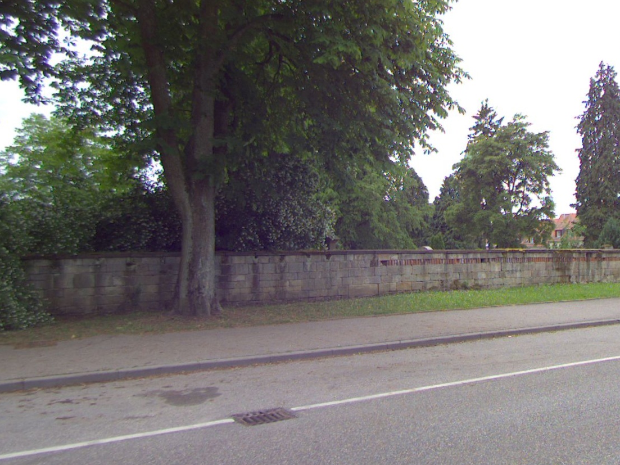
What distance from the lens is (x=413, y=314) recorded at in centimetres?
1183

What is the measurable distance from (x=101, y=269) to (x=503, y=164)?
50.7m

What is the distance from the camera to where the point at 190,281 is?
12.2 metres

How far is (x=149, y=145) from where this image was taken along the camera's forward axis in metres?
11.7

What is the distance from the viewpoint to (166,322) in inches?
440

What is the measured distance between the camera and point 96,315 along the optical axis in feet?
40.2

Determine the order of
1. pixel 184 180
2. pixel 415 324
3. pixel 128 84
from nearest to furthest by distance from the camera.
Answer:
pixel 415 324 → pixel 184 180 → pixel 128 84

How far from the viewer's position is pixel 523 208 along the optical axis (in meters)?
59.2

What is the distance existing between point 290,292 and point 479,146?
4223 centimetres

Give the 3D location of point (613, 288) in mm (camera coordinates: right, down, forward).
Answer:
(9448, 1690, 16063)

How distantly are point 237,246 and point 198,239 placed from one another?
2.41 m

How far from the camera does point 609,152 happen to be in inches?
1959

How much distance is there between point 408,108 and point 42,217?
8.27m

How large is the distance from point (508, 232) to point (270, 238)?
4083 cm

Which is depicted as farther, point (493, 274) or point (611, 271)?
point (611, 271)

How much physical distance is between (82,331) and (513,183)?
54955 millimetres

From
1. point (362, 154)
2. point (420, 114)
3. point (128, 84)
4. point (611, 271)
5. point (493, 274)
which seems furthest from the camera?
point (611, 271)

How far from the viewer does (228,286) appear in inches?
570

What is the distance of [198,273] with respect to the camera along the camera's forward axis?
12287 millimetres

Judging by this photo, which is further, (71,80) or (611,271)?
(611,271)

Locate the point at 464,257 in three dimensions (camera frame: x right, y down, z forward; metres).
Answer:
(5.05, 0.78, 17.67)

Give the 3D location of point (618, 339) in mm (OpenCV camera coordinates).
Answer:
(5302, 1779, 8864)

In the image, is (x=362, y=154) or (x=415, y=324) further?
(x=362, y=154)
